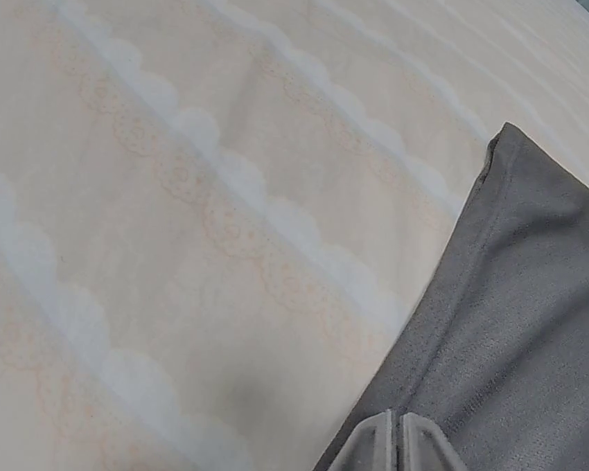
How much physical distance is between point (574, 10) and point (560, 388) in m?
0.997

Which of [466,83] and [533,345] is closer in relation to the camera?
[533,345]

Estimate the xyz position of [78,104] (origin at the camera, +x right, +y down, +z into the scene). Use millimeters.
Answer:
(-93, -53, 143)

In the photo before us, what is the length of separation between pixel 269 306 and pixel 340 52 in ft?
0.528

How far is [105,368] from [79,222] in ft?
0.163

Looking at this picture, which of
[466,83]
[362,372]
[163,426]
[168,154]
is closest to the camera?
[163,426]

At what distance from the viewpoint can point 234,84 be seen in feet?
0.554

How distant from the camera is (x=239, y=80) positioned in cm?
17.1

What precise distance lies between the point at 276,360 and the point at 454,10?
0.363m

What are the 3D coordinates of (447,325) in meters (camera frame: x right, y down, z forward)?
(0.060, 0.037, 0.133)

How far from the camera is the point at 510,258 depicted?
156 millimetres

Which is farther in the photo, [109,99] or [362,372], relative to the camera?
[109,99]

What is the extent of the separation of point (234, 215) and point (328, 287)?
0.044 metres

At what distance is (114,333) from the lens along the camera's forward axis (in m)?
0.110

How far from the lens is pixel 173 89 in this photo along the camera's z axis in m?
0.159

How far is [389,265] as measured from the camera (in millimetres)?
145

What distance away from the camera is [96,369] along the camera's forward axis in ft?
0.343

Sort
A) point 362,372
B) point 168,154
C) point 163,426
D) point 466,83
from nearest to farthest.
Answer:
point 163,426
point 362,372
point 168,154
point 466,83

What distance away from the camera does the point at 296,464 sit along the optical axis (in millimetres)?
104

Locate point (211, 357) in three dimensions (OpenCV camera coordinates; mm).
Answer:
(-28, 38, 114)

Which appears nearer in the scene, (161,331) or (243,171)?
(161,331)

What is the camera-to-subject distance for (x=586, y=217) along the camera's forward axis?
185 millimetres

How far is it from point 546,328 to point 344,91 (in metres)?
0.163
